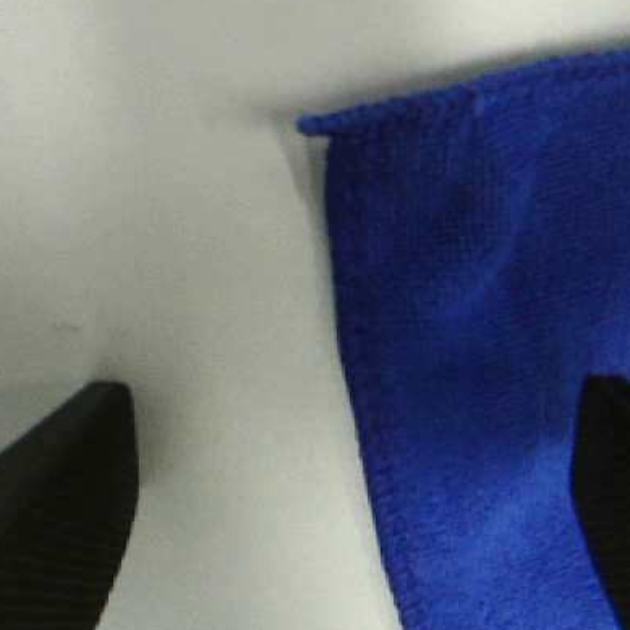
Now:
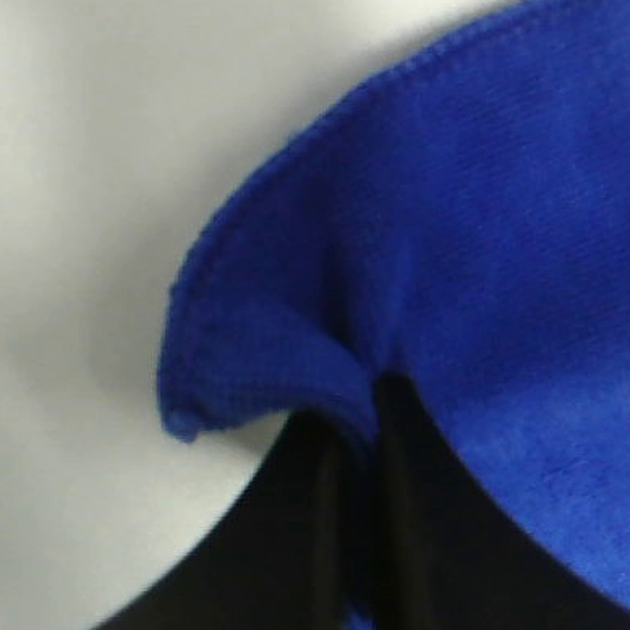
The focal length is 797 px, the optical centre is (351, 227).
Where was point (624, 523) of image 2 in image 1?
out of view
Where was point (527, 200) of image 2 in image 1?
out of view
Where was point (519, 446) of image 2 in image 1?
out of view
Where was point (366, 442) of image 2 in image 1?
on the gripper
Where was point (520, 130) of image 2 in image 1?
out of view
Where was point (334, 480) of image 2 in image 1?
on the gripper
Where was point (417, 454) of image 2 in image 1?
on the gripper
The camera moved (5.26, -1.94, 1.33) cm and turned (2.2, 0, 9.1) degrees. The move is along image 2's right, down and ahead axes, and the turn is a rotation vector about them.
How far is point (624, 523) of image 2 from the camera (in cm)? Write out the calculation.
Match in image 1: out of view, so can't triangulate
Depth by eye ≈ 13.7 cm
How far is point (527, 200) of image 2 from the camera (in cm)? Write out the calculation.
Match in image 1: out of view, so can't triangulate
Depth by eye ≈ 12.3 cm
